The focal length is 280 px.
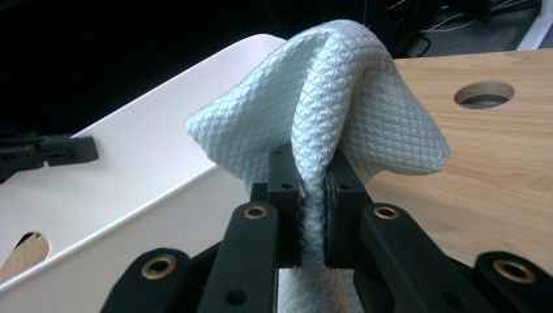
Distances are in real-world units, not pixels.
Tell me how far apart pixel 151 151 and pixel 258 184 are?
22.0cm

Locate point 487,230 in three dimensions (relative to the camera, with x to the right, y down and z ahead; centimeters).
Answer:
(14.5, 5.1, 19.3)

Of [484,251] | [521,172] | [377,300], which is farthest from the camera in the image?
[521,172]

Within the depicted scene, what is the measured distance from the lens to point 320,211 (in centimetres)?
8.5

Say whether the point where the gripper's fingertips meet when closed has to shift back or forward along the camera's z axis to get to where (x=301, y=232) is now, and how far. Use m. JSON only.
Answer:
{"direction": "back", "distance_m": 0.028}

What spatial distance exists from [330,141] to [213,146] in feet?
0.123

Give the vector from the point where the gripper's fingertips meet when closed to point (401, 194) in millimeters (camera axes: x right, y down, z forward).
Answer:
(98, 27, 130)

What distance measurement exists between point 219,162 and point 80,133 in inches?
9.30

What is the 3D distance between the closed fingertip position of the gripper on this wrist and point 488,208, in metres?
0.174

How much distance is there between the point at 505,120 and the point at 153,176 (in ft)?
1.108

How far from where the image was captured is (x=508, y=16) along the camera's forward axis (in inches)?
59.29

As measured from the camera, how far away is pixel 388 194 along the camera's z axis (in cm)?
24.8

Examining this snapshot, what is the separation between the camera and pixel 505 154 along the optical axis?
22.9 centimetres

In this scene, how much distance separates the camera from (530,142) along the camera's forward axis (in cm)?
22.8

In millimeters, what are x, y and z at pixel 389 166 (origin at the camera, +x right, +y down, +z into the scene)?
(42, 4, 104)

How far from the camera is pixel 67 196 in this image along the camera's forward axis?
0.892 feet

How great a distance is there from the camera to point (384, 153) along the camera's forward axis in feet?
0.327

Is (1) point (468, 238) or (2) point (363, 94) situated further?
(1) point (468, 238)

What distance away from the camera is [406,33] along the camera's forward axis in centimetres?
166.0

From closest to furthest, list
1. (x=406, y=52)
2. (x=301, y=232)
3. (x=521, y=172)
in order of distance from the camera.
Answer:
1. (x=301, y=232)
2. (x=521, y=172)
3. (x=406, y=52)

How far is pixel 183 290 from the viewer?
0.176ft

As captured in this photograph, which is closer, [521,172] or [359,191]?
[359,191]

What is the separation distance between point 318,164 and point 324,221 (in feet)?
0.055

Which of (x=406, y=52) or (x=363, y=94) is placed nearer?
(x=363, y=94)

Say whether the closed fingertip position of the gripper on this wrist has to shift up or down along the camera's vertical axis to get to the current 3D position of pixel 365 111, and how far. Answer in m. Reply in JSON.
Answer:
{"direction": "up", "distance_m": 0.022}

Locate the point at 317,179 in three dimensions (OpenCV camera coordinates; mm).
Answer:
(13, 7, 87)
